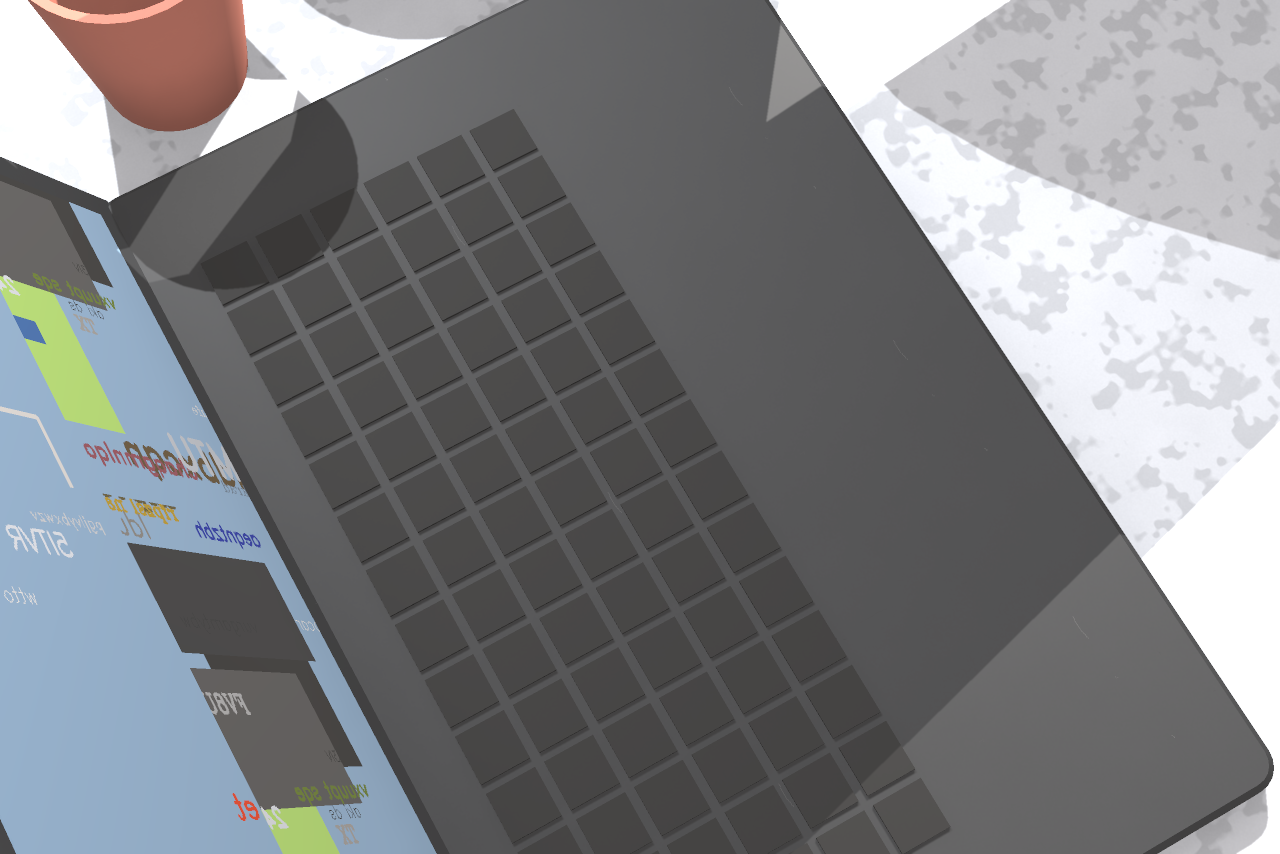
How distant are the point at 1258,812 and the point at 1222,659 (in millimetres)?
46

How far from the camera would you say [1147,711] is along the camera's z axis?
0.616m

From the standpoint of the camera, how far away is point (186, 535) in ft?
1.889

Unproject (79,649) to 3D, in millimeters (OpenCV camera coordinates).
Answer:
(-130, 52, 491)

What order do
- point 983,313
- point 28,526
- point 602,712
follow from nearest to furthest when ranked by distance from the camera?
point 28,526 < point 602,712 < point 983,313

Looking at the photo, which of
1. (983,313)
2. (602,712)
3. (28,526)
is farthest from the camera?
(983,313)

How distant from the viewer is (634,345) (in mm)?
653

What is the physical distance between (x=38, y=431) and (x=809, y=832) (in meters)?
0.241

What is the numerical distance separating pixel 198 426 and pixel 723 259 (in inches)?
6.67

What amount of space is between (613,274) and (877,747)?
0.167 meters

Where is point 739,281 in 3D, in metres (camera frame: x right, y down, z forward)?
(0.031, -0.045, 0.662)

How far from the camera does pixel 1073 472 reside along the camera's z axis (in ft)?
2.103

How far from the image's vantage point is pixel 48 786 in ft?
1.464

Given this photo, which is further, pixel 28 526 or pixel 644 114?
pixel 644 114

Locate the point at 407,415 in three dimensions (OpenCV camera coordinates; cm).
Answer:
(-7.1, -0.4, 64.5)

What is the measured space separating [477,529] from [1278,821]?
25.0 cm

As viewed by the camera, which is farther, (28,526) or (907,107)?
(907,107)

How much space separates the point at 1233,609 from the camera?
2.097 feet

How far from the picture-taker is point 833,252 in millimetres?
665

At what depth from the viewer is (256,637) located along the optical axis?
1.889 feet

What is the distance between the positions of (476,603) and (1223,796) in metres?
0.223

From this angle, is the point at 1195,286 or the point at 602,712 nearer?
the point at 602,712

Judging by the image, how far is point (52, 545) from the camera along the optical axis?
509 millimetres
